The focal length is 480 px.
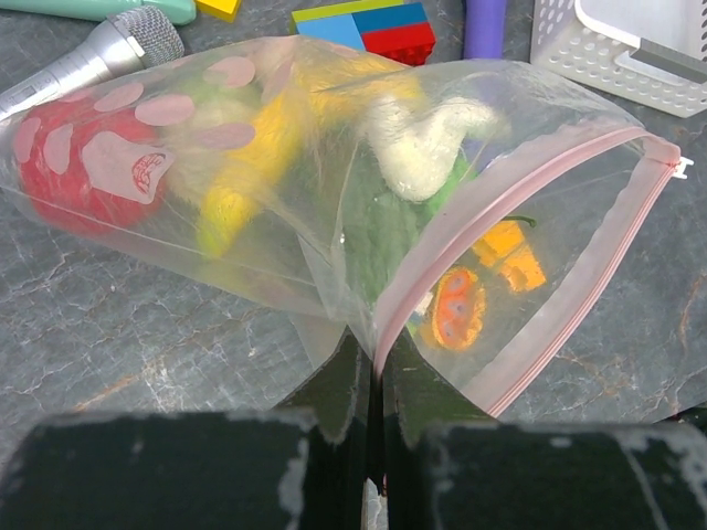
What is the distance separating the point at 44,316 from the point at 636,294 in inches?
19.18

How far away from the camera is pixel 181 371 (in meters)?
0.345

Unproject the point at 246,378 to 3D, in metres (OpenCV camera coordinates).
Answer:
(-0.077, 0.083, 0.353)

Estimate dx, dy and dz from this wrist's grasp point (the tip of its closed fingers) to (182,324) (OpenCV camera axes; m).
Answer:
(-0.130, 0.023, 0.202)

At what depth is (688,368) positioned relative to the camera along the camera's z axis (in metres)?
0.434

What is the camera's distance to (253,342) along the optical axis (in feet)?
1.175

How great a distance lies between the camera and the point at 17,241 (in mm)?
338

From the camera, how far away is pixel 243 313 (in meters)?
0.360

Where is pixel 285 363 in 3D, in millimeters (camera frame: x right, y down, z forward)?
(-50, 74, 360)

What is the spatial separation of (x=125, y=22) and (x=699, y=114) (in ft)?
1.809

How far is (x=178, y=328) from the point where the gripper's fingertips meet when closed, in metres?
0.242

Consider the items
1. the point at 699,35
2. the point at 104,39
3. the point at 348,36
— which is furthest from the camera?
the point at 699,35

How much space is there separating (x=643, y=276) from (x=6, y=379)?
52.1 centimetres

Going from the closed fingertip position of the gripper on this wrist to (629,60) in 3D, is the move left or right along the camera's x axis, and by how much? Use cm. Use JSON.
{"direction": "right", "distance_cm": 23.6}

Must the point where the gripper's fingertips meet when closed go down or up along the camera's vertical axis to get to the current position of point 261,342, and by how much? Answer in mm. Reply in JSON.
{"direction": "down", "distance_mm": 39}

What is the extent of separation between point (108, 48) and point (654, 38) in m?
0.522

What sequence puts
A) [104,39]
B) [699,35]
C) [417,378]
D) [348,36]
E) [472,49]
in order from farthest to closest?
[699,35] → [472,49] → [348,36] → [104,39] → [417,378]

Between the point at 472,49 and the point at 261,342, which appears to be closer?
the point at 261,342

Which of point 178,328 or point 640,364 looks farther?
point 640,364

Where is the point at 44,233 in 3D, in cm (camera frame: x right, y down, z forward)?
(-21.3, -2.2, 34.3)

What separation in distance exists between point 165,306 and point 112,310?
0.034 m

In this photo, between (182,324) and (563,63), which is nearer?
(182,324)

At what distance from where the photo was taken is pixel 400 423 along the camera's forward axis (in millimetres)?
71

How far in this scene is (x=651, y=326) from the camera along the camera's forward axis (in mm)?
432

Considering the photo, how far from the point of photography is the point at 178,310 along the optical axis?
1.152 feet

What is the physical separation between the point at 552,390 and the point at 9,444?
401mm

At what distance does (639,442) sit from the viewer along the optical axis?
1.23 inches
